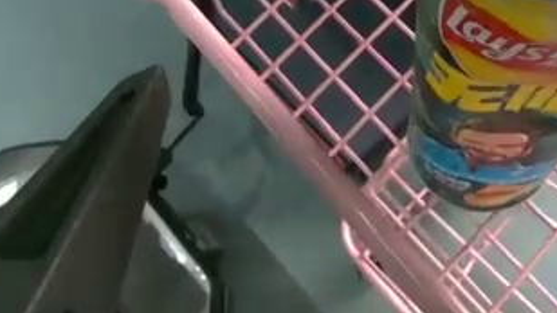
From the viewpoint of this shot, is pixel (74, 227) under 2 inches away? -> nope
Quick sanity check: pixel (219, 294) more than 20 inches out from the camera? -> yep
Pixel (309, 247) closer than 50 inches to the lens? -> yep
